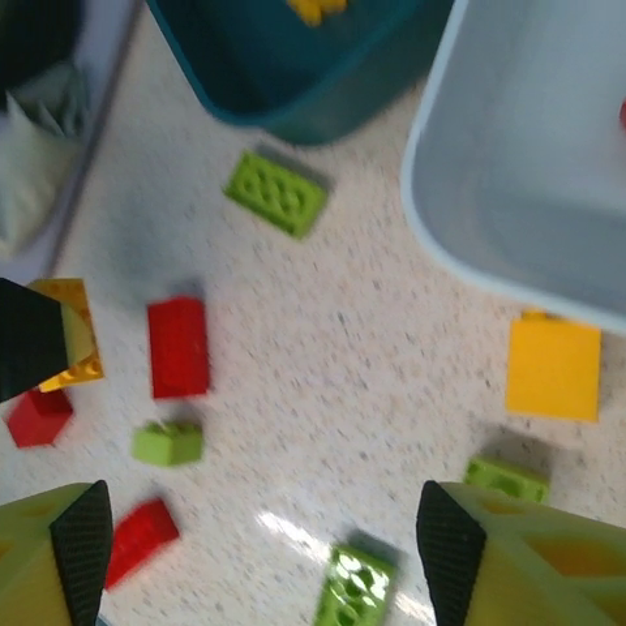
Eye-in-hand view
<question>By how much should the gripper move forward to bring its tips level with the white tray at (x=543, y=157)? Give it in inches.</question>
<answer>6.8 inches.</answer>
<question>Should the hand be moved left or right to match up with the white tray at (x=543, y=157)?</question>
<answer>Right.</answer>
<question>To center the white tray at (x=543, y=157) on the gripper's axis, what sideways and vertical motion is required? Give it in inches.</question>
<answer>Right: 5.1 inches and up: 1.4 inches.</answer>
